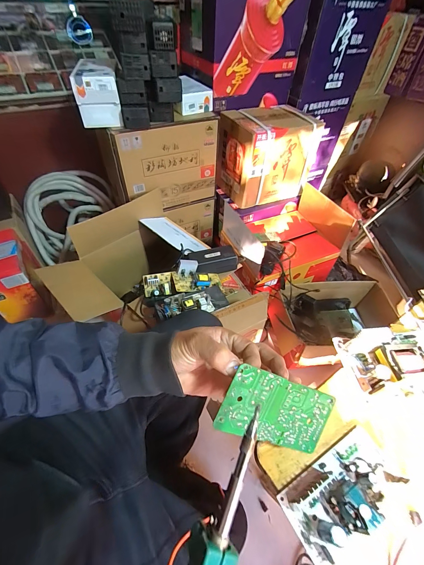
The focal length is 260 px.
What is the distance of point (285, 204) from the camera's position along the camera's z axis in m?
1.116

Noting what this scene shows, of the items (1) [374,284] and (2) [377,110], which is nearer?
(1) [374,284]

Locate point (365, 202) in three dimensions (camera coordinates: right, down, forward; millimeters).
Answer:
(781, -409, 1327)

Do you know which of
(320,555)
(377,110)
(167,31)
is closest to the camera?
(320,555)

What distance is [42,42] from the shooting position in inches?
38.91

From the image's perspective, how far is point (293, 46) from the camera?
92.7 centimetres

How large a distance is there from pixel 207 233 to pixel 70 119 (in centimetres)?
72.3

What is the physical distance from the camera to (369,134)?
56.73 inches

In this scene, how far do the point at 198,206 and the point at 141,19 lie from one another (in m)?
0.596

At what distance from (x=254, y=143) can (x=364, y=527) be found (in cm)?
95.1

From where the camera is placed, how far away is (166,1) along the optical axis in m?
0.933

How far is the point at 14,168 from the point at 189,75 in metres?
0.800

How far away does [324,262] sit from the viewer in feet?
3.270

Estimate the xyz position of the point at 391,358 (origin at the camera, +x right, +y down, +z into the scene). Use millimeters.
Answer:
(259, 109, 375)

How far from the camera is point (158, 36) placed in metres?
0.686

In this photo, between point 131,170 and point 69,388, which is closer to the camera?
point 69,388

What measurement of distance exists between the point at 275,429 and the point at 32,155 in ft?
4.336

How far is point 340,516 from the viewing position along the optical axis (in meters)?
0.286

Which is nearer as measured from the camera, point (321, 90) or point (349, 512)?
point (349, 512)

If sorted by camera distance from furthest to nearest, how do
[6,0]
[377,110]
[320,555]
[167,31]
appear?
[377,110] > [6,0] > [167,31] > [320,555]

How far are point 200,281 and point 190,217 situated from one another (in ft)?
1.635

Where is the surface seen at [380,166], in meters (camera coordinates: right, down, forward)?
(0.820, -0.566, 1.264)

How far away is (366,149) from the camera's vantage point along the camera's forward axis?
1.485 meters
